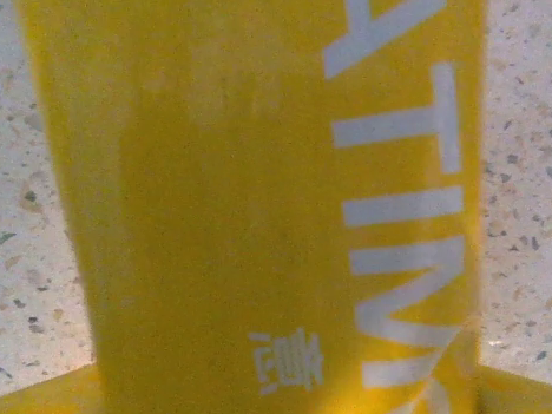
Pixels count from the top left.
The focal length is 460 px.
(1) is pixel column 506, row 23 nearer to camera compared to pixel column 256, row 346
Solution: no
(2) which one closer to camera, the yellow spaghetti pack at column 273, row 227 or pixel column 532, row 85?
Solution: The yellow spaghetti pack at column 273, row 227 sits closer.
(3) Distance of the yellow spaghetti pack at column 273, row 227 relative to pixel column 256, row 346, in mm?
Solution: I'd say 16mm.
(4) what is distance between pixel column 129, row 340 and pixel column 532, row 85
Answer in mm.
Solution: approx 87mm
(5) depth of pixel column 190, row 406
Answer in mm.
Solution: Maybe 63mm.
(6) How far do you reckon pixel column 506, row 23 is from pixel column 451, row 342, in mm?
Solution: Around 64mm, point to point.
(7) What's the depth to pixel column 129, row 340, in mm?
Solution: I'd estimate 65mm.
